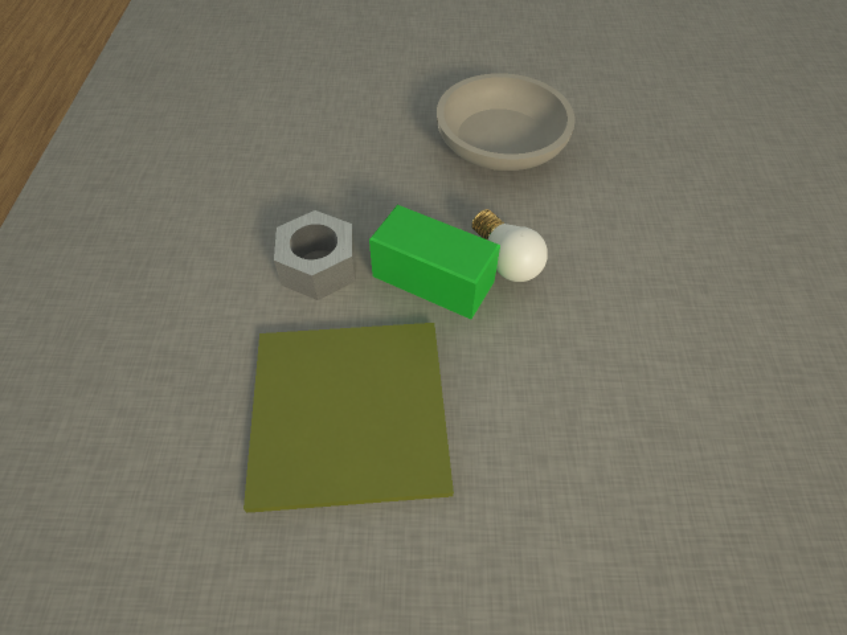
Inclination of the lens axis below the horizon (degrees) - 55°
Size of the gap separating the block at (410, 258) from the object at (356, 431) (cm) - 1.3 centimetres
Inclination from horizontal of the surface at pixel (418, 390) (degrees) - 0°
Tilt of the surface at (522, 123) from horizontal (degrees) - 0°
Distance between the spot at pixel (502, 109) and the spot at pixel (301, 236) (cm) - 16.9 centimetres
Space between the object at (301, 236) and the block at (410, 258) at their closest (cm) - 0.9 centimetres
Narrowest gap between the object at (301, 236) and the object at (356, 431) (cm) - 2.1 centimetres
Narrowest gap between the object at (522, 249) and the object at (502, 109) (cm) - 3.7 centimetres
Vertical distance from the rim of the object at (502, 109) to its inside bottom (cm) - 1.7 centimetres
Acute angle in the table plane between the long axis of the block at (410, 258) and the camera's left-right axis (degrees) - 28°
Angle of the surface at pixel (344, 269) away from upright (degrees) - 1°
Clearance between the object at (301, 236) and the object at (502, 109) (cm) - 8.4 centimetres
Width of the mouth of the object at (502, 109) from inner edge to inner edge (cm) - 7.5 centimetres
